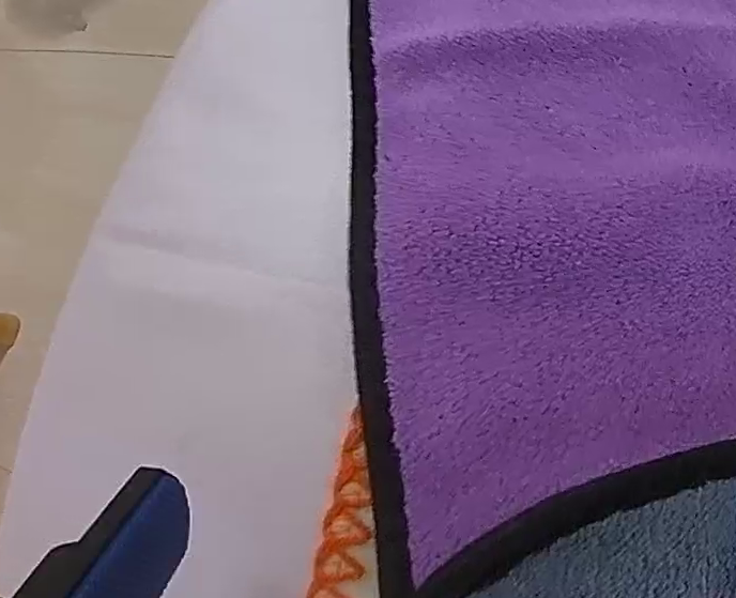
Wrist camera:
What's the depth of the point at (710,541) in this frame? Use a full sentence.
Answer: By my estimate, the point at (710,541) is 0.125 m from the camera.
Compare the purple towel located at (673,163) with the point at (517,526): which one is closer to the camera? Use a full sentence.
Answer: The purple towel located at (673,163) and the point at (517,526) differ in depth, and the closer of them is the point at (517,526).
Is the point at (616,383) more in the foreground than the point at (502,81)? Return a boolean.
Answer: True
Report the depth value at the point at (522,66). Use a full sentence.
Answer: In this image, the depth of the point at (522,66) is roughly 0.181 m.
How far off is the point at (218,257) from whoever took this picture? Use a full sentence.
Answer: The point at (218,257) is at a depth of 0.180 m.
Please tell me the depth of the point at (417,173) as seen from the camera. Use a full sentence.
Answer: The range from the camera to the point at (417,173) is 0.174 m.
